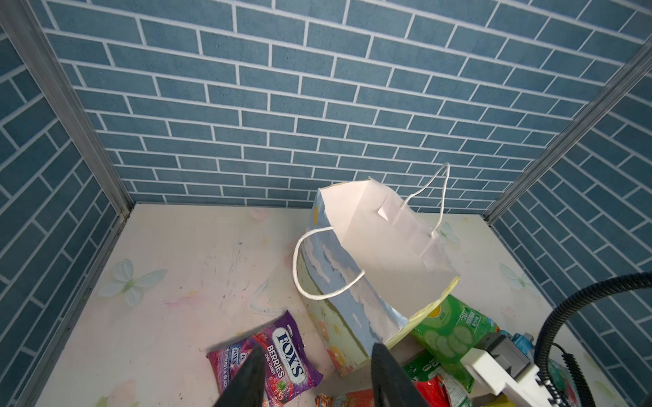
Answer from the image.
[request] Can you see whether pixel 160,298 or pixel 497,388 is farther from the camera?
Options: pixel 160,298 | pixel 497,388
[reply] pixel 160,298
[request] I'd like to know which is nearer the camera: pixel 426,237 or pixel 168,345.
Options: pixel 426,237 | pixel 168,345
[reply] pixel 426,237
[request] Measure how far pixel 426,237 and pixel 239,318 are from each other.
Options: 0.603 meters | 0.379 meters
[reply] 0.379 meters
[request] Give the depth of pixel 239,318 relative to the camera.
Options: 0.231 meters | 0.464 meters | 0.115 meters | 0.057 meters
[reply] 0.464 meters
